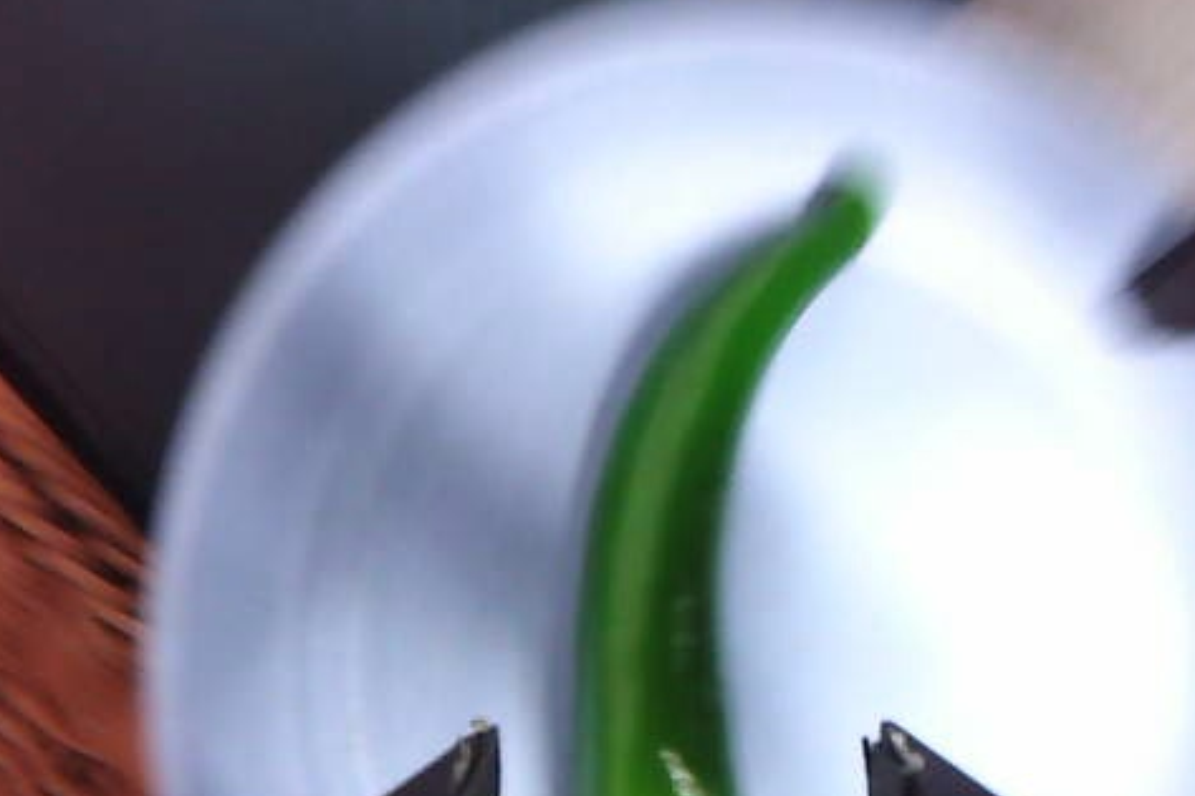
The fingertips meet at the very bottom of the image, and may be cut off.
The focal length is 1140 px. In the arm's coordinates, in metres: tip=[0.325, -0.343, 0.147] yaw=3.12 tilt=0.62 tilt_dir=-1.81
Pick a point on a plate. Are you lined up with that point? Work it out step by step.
Plate: pixel (1024, 559)
Going straight down, the gripper lands at: (606, 787)
Gap right in the picture ≈ 0.095 m
Gap up in the picture ≈ 0.051 m
Picture right, in the arm's axes = (cos(yaw), sin(yaw)) = (cos(3.12), sin(3.12)) = (-1.000, 0.022)
Picture up, in the arm's axes = (-sin(yaw), cos(yaw)) = (-0.022, -1.000)
Move = gap right × picture right + gap up × picture up = 0.095 × (-1.000, 0.022) + 0.051 × (-0.022, -1.000) = (-0.096, -0.049) m
Goal = tip + move = (0.325, -0.343) + (-0.096, -0.049) = (0.229, -0.392) m
Distance to move = √((-0.096)² + (-0.049)²) = 0.108 m
Lined up (within 0.02 m)? 0.108 ≥ 0.02, so no
